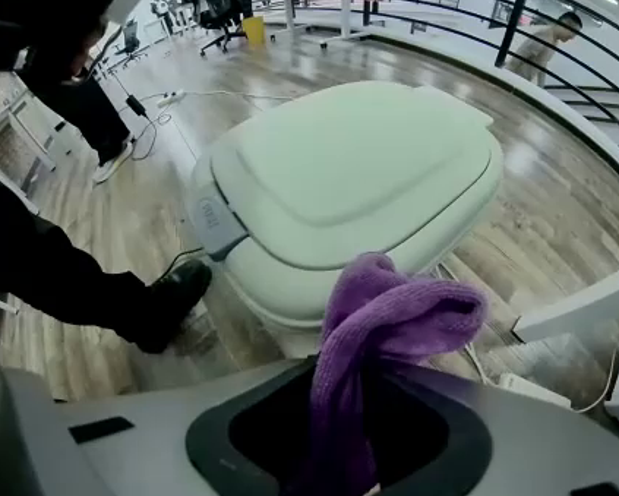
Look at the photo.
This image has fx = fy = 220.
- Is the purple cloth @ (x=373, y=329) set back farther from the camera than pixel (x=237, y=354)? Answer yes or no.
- No.
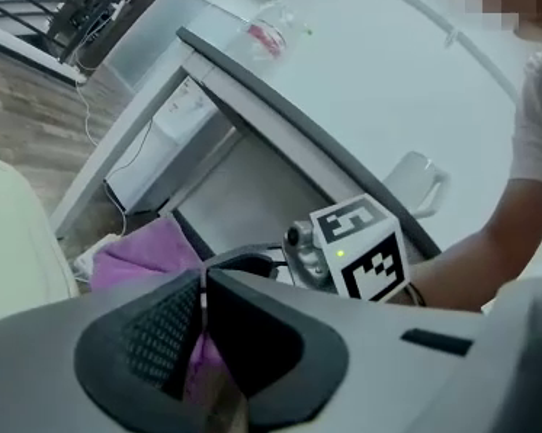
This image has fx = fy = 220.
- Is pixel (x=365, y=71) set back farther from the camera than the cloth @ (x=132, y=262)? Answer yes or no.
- Yes.
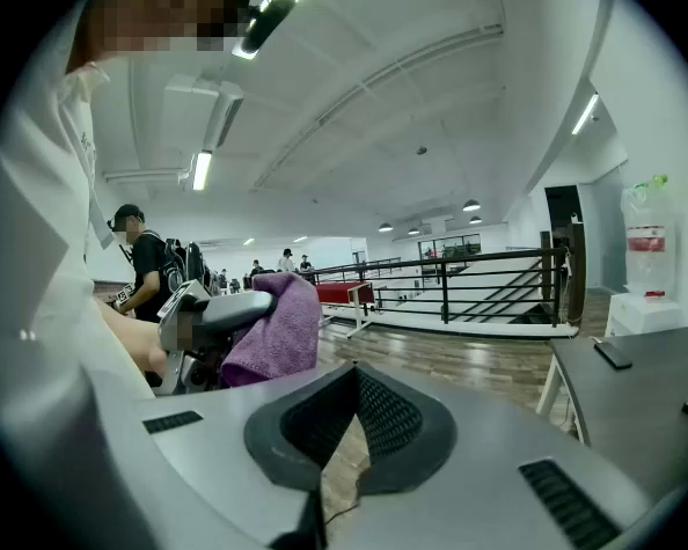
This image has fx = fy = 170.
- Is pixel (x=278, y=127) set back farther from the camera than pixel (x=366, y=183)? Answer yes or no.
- No.
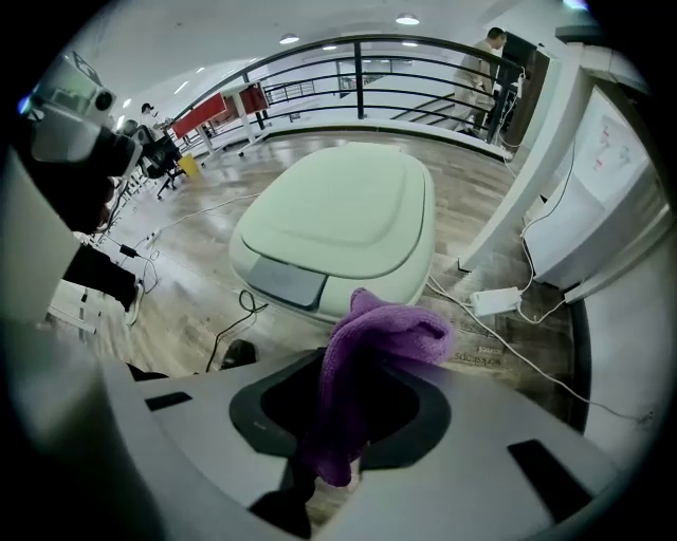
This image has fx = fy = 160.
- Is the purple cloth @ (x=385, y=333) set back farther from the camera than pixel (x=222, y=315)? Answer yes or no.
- No.
